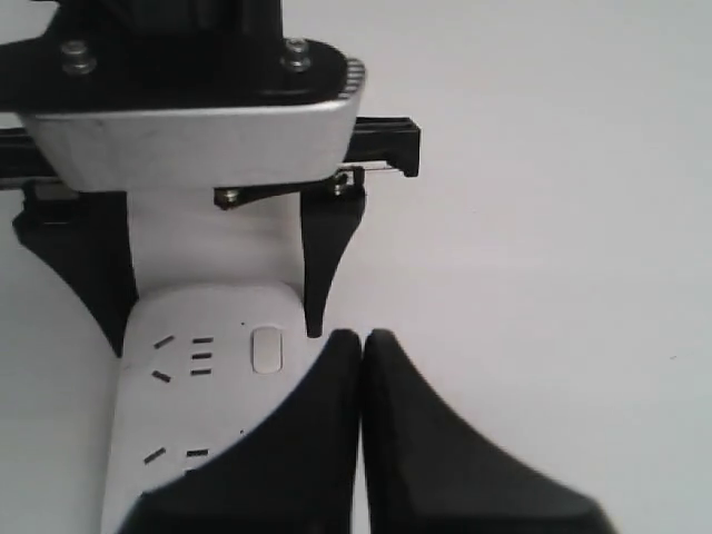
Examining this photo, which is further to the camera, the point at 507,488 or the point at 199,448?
the point at 199,448

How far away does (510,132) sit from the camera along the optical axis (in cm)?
34.2

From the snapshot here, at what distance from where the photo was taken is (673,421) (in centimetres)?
25.9

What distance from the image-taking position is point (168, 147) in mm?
117

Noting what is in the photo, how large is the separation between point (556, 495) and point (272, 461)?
0.113 feet

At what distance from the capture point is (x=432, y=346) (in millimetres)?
266

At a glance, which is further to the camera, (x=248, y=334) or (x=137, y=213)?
(x=137, y=213)

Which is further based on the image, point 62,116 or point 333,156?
point 333,156

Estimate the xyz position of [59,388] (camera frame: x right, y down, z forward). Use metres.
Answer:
(-0.126, 0.062, 0.236)

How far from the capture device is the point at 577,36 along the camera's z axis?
1.300 ft

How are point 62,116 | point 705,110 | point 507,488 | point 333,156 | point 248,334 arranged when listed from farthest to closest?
point 705,110 > point 248,334 > point 333,156 > point 62,116 > point 507,488

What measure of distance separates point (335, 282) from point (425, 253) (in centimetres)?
5.2

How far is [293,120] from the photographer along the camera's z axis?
119 millimetres

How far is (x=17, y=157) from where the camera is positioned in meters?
0.172

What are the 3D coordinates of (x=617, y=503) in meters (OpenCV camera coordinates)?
(0.113, 0.112, 0.238)

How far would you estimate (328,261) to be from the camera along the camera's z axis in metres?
0.218

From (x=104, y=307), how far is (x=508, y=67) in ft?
0.964

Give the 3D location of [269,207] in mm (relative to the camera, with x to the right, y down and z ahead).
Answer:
(-46, -19, 294)

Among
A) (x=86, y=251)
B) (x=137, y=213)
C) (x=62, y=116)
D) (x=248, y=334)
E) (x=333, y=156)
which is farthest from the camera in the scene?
(x=137, y=213)

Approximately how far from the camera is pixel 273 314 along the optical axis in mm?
234

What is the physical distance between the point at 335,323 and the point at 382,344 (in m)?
0.152

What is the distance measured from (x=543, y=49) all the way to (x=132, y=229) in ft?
0.967

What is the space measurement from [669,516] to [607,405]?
5.0 cm
